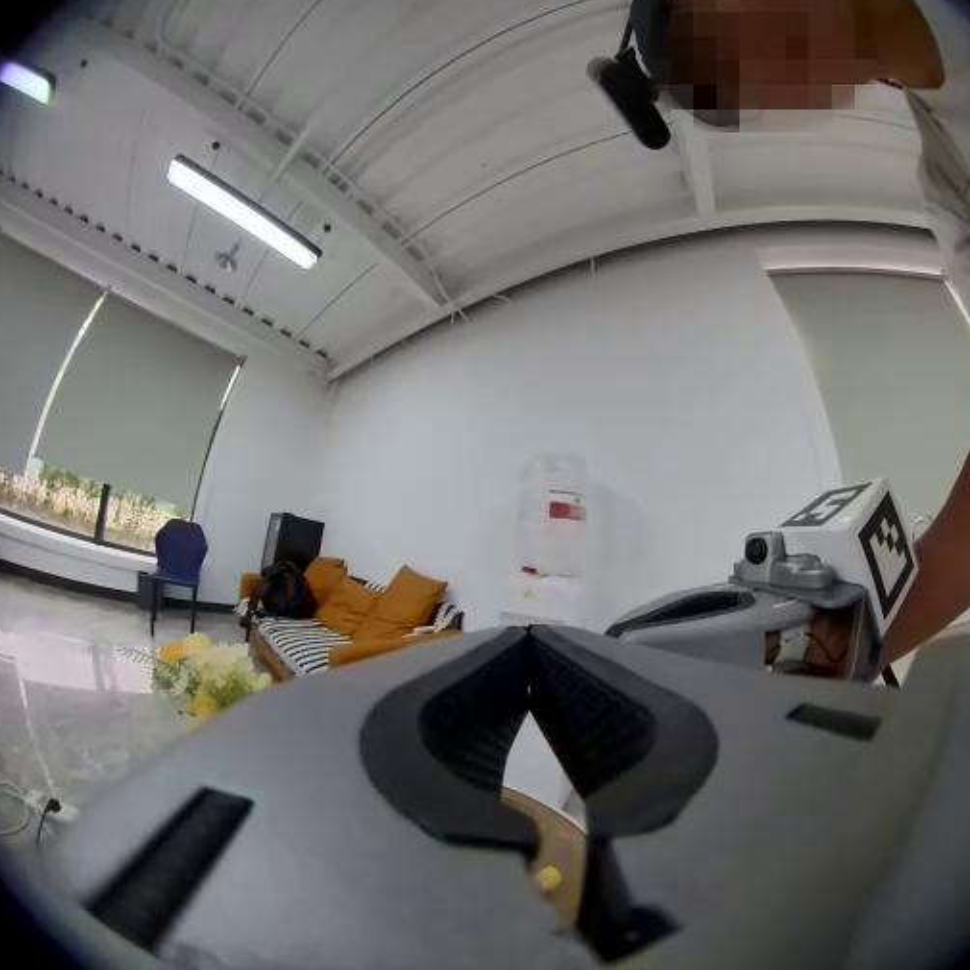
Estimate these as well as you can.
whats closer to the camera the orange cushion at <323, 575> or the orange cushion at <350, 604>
Comparing the orange cushion at <323, 575> with the orange cushion at <350, 604>, the nearer to the camera is the orange cushion at <350, 604>.

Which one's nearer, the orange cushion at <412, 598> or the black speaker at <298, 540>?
Of the orange cushion at <412, 598> and the black speaker at <298, 540>, nearest the camera position is the orange cushion.

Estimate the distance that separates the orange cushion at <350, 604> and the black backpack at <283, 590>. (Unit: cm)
The black backpack at <283, 590> lies at a distance from the orange cushion at <350, 604> of about 46.0 centimetres.

